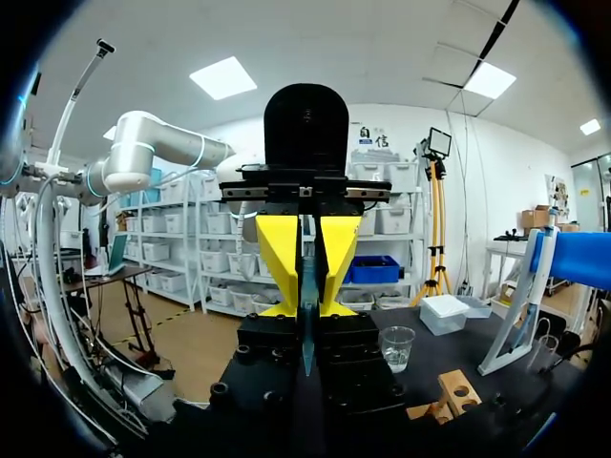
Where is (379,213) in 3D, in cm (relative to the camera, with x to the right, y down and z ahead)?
(60.3, -8.3, 166.8)

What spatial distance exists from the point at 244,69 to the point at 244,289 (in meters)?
2.38

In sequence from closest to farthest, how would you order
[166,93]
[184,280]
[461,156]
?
[166,93], [461,156], [184,280]

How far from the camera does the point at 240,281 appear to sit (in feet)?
7.51

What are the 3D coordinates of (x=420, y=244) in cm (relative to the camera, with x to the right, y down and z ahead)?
(122.9, 24.3, 198.5)

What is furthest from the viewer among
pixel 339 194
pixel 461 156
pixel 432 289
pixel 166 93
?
pixel 461 156

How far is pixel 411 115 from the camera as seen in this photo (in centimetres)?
213.2

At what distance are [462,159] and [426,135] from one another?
59.9 cm

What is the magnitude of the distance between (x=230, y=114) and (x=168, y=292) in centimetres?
266.8

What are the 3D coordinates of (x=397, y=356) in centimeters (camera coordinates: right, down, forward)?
(16.1, 24.4, 28.2)

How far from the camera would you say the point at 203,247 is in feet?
8.20

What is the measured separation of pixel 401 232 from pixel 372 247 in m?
0.62

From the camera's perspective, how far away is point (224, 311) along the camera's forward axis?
195.4cm

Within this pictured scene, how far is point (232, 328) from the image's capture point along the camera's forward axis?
172.9cm

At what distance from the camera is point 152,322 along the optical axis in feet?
4.96

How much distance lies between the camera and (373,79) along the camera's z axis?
5.700ft

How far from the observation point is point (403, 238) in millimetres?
1588

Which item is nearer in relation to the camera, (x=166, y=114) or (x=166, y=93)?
(x=166, y=93)

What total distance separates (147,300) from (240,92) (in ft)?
10.03

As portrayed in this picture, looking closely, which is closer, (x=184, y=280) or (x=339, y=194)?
(x=339, y=194)

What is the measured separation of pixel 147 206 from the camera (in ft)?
7.41

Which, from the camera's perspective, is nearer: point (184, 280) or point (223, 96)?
point (223, 96)

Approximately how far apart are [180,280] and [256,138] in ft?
7.37
